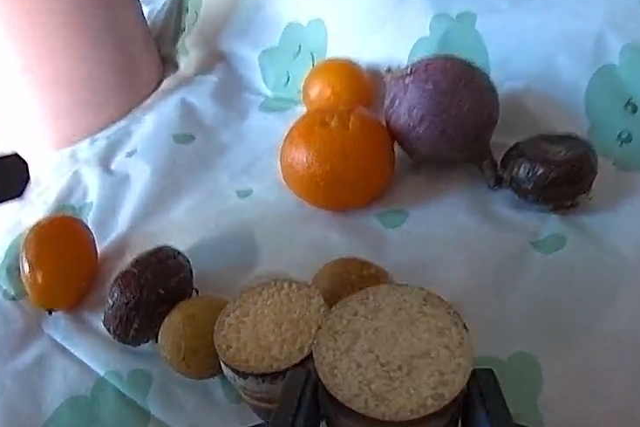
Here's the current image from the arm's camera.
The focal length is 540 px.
**Question:** The dark wrinkled fruit seen at 551,171 is how far from the small orange seen at 60,261 in mm?
**Answer:** 190 mm

**Question:** Can the hand, opened 100 mm, get around the purple fruit seen at 442,113? Write 1 for yes and 0 for no.
**Answer:** 1

**Question:** How far is the purple fruit seen at 442,113 from where the picture was taken in mm?
**Answer:** 202 mm

